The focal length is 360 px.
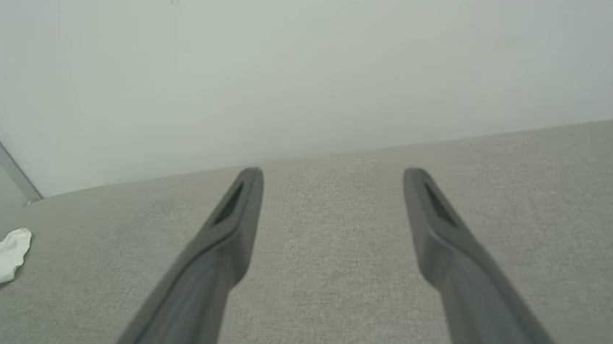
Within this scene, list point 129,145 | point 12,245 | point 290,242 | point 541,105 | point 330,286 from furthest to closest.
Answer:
1. point 129,145
2. point 541,105
3. point 12,245
4. point 290,242
5. point 330,286

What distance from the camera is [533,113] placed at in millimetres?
589

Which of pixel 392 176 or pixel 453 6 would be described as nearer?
pixel 392 176

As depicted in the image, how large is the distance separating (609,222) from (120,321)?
430mm

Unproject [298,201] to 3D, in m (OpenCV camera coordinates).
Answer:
(-0.009, 0.033, 0.412)

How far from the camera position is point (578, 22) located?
50.1cm

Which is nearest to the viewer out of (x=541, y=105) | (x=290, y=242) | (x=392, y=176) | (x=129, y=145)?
(x=290, y=242)

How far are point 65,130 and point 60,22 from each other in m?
0.26

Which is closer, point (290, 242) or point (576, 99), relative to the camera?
point (290, 242)

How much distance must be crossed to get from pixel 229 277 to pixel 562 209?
322 millimetres

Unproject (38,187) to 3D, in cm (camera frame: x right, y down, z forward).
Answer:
(-73.5, 4.1, 99.9)

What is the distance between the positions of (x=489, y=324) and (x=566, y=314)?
8.78 inches

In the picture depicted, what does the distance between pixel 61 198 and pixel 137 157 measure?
0.21 meters

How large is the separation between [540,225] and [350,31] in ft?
1.42

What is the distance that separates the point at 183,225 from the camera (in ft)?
1.44

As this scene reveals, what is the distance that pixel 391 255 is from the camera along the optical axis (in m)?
0.30

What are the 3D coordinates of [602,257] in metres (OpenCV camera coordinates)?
(0.220, 0.064, 0.248)

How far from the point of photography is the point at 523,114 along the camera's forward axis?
0.59 m

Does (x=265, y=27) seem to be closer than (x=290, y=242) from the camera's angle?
No

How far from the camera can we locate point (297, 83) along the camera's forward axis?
2.165ft

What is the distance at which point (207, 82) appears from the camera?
70.4cm

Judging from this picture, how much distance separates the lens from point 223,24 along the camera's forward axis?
635 mm

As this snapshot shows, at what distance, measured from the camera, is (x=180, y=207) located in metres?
0.48
